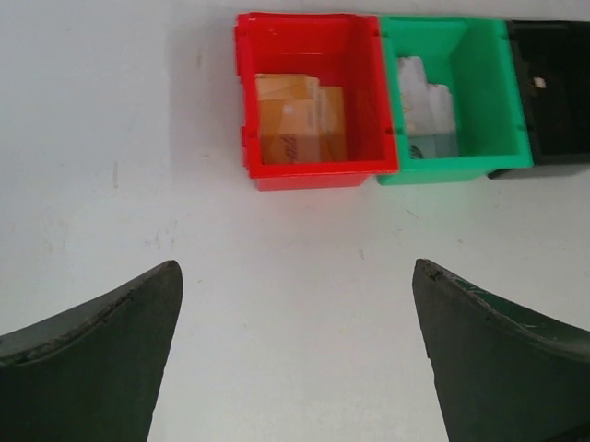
Between the spot at (x=142, y=186) and the spot at (x=5, y=405), what's closest to the camera? Use a full sentence.
Out of the spot at (x=142, y=186) and the spot at (x=5, y=405), closest to the camera is the spot at (x=5, y=405).

Say whether the spot at (x=230, y=94) sits closer to the lens than the spot at (x=466, y=303) does.
nope

How far off is the spot at (x=322, y=266) from whoever took this picture? Use centimeters. A rough figure will do. Use a full sentence.
The distance from the camera to the spot at (x=322, y=266) is 37 centimetres.

